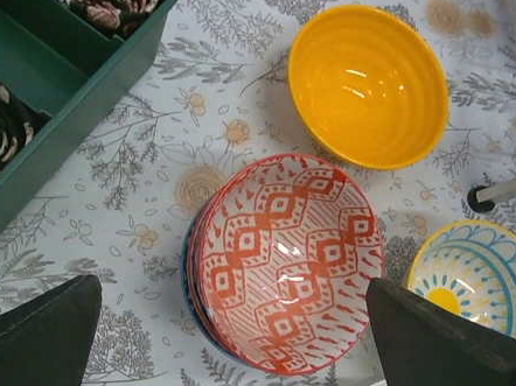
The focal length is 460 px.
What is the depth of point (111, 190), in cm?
31.4
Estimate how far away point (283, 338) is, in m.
0.270
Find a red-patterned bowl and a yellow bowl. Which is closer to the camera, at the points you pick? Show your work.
Red-patterned bowl: pixel (287, 257), depth ~ 29.3 cm
Yellow bowl: pixel (369, 82), depth ~ 35.9 cm
Depths: 29.3 < 35.9
Closer to the camera: red-patterned bowl
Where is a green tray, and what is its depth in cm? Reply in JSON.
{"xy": [49, 141], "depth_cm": 23.9}
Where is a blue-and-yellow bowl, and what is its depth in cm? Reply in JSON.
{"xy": [486, 281], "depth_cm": 35.2}
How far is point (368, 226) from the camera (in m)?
0.269
